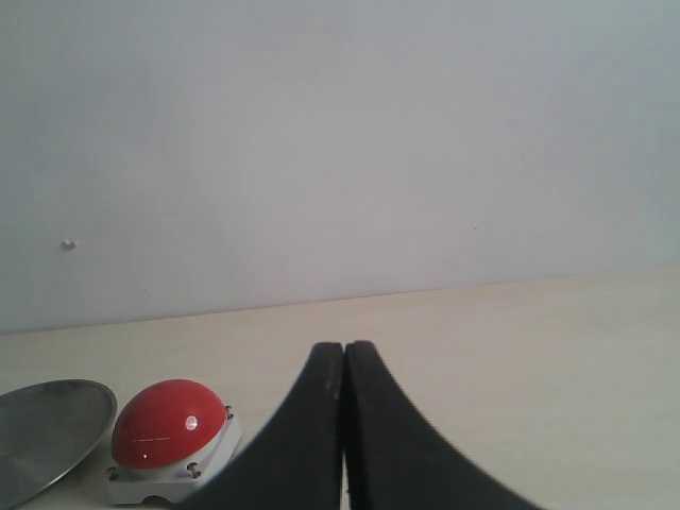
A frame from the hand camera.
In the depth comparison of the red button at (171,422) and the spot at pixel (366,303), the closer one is the red button at (171,422).
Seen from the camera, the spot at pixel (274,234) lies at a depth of 71.6 centimetres.
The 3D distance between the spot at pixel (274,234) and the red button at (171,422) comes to 34.2 centimetres.
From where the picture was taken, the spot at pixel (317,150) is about 67.5 centimetres away.
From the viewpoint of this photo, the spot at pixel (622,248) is 72.3 centimetres away.
